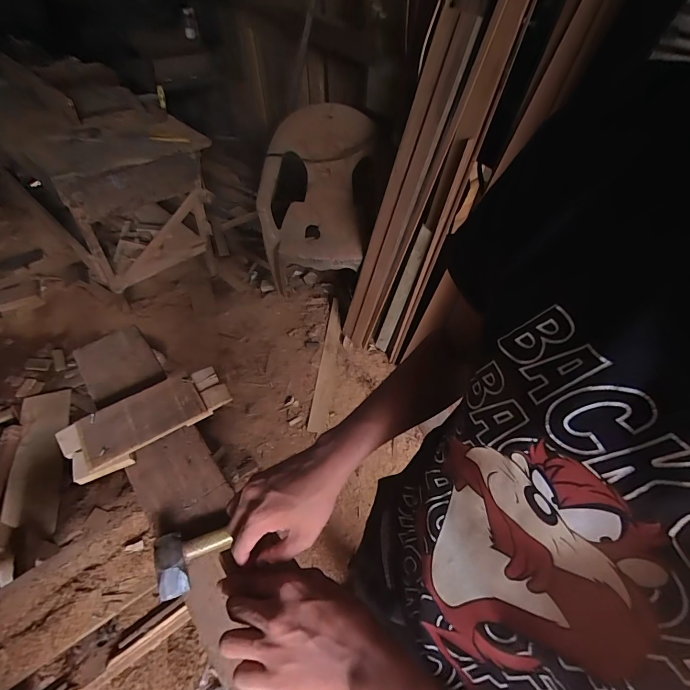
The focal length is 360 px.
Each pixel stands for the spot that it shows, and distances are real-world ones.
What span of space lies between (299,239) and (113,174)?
0.686 meters

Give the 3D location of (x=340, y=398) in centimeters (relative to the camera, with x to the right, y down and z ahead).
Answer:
(-2.0, 23.3, 159.2)

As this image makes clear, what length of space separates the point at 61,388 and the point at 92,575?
87.6 cm

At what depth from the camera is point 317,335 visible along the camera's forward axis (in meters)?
1.711

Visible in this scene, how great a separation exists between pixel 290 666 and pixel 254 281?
170.6 cm

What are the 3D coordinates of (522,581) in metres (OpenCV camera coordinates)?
(0.120, 0.159, 0.245)

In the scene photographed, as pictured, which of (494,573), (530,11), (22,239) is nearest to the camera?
(494,573)

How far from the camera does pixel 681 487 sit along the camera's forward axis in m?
0.158

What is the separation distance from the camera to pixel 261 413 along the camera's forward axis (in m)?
1.494

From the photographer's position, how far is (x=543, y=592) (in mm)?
233

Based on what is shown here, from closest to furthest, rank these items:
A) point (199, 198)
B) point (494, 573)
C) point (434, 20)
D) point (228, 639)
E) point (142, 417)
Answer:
point (494, 573), point (228, 639), point (142, 417), point (434, 20), point (199, 198)

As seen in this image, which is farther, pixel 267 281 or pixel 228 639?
pixel 267 281

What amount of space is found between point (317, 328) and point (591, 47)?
1302mm

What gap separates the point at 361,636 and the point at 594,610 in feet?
0.650

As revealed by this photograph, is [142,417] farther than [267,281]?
No

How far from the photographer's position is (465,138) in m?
1.158

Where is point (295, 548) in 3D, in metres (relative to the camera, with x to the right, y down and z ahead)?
(-0.050, 0.207, 0.371)

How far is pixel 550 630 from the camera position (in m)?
0.226

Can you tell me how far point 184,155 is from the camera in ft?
4.044

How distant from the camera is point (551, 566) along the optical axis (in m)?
0.228

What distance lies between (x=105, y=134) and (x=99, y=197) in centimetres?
19.2

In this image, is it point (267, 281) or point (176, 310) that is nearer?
point (176, 310)

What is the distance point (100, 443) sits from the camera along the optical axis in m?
0.648
